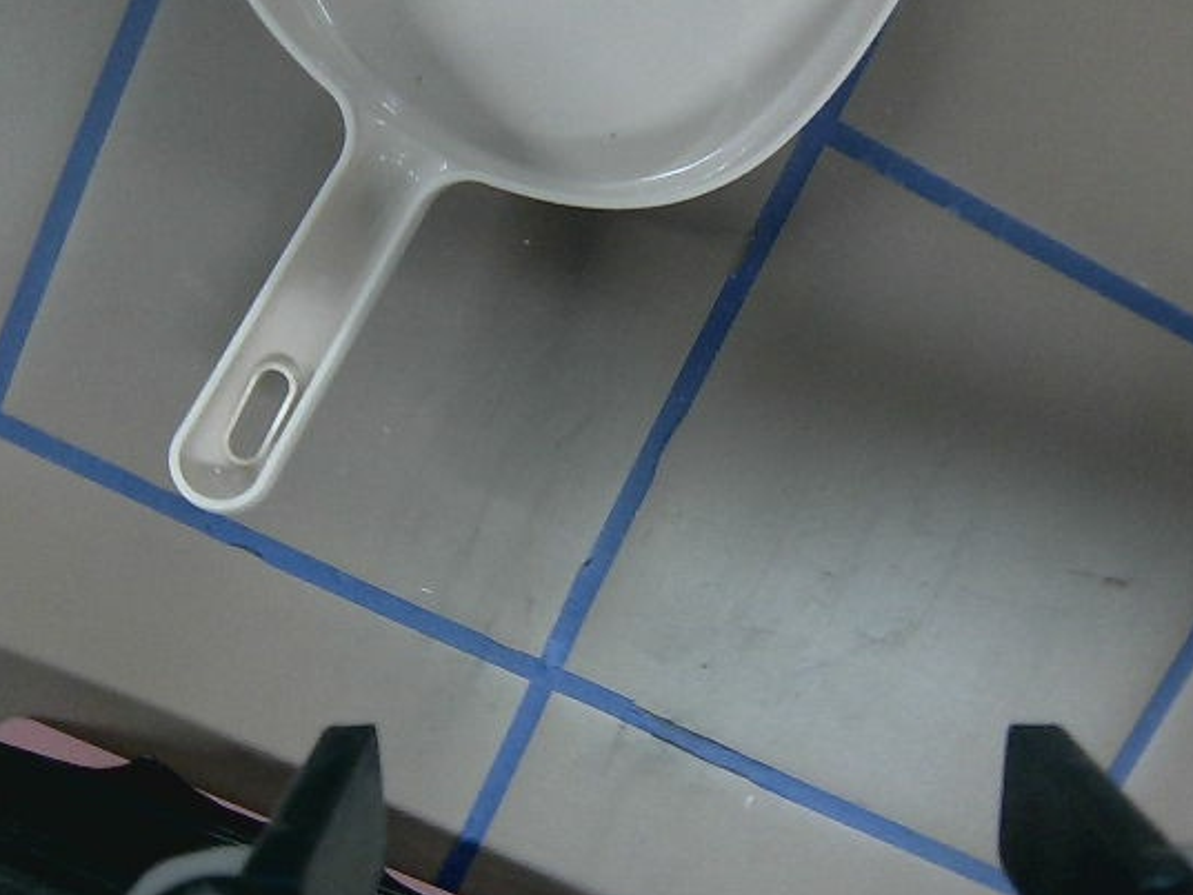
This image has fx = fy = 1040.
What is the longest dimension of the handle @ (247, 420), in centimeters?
13.6cm
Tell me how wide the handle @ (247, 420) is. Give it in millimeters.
31mm
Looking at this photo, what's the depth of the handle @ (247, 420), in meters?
0.351m
